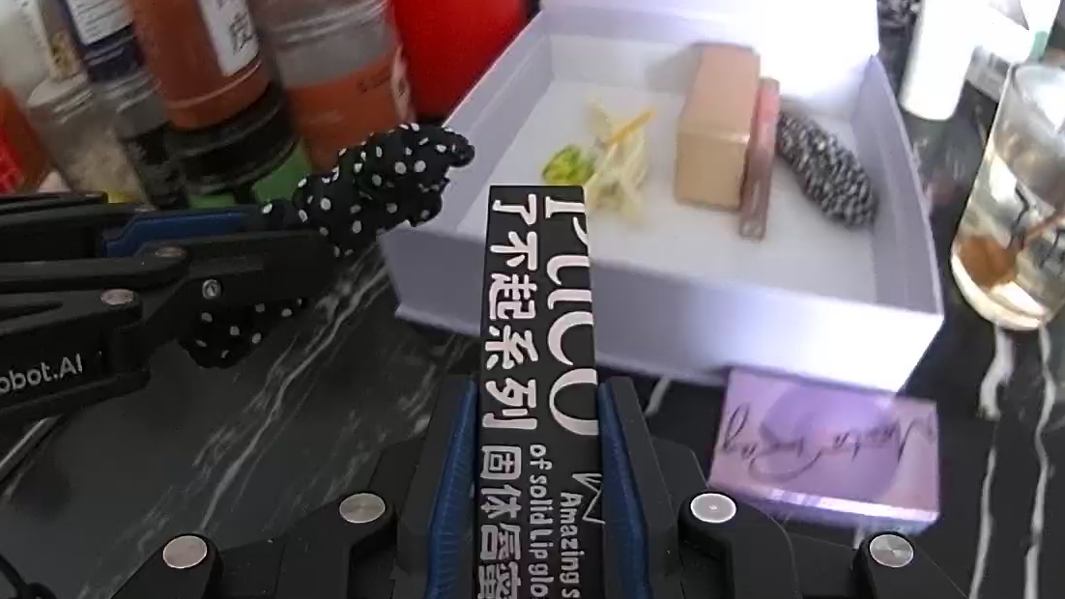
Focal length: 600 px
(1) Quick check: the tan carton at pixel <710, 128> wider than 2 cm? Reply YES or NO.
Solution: YES.
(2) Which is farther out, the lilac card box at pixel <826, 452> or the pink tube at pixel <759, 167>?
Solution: pink tube
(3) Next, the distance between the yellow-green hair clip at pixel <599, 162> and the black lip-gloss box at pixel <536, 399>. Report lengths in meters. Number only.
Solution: 0.198
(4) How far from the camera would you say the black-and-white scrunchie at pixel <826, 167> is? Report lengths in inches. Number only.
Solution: 11.2
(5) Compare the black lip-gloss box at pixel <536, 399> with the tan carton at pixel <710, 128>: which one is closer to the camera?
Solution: black lip-gloss box
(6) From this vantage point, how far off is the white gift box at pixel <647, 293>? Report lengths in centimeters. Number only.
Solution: 20.6
